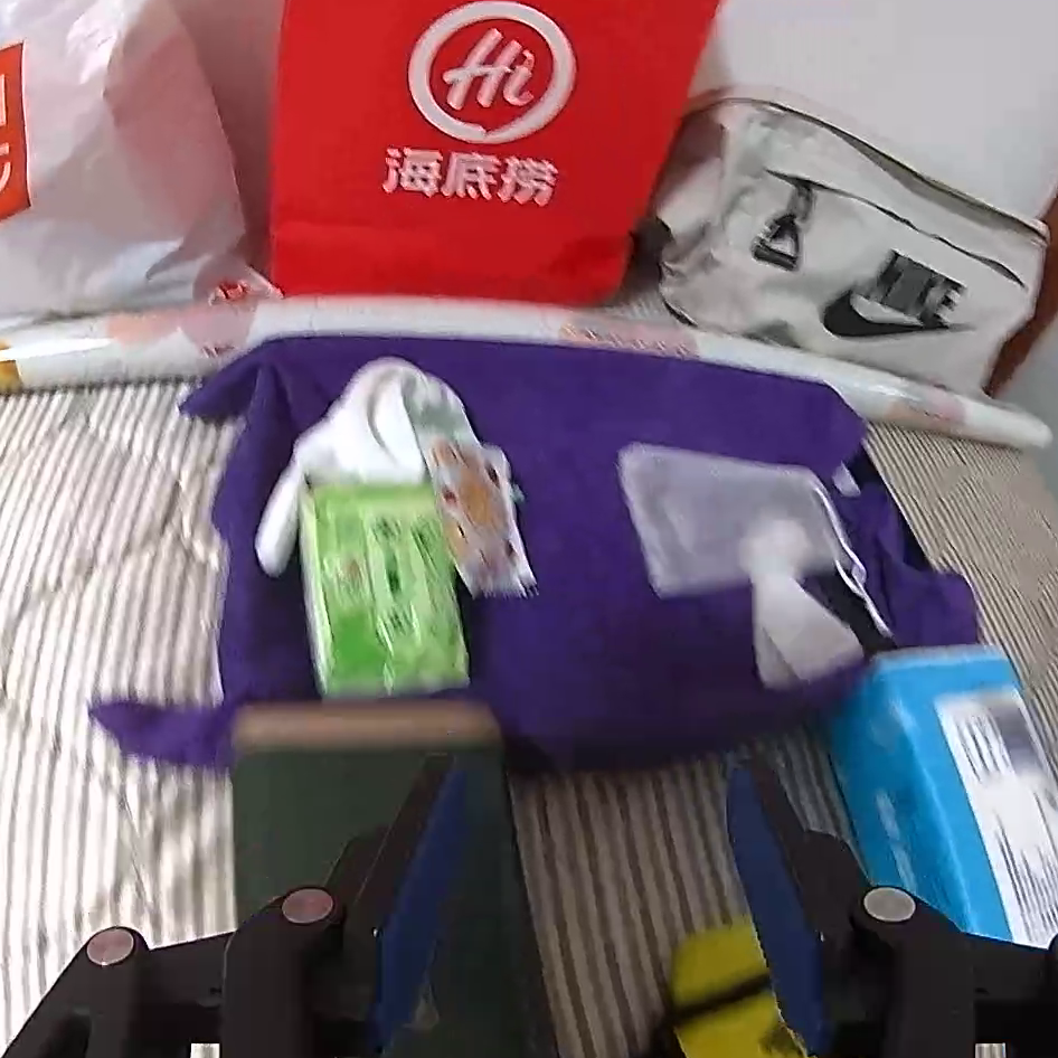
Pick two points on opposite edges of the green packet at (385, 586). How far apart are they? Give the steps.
Physical span ≈ 5.2 cm
Endpoints: (306, 597), (455, 577)
Apparent span = √((455 - 306)² + (597 - 577)²) = 150 px
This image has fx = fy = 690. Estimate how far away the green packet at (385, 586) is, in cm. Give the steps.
Distance = focal length × physical span / apparent span = 690 × 5.2 / 150 = 23.9 cm
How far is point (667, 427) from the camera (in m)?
0.368
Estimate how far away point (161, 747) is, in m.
0.184
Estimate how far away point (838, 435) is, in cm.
38.7
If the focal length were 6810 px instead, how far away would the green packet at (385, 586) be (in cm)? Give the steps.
Distance = focal length × physical span / apparent span = 6810 × 5.2 / 150 = 236.1 cm
